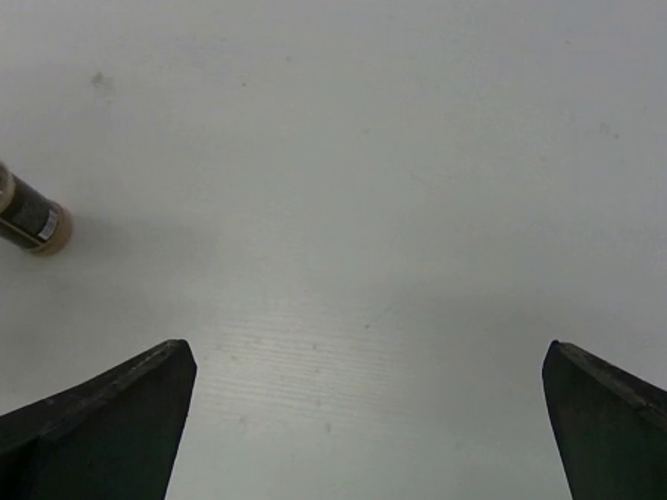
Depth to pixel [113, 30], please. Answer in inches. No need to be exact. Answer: about 18 inches
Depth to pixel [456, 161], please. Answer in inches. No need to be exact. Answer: about 16 inches
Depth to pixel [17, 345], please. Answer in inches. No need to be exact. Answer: about 15 inches
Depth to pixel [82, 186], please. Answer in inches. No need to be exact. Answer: about 17 inches
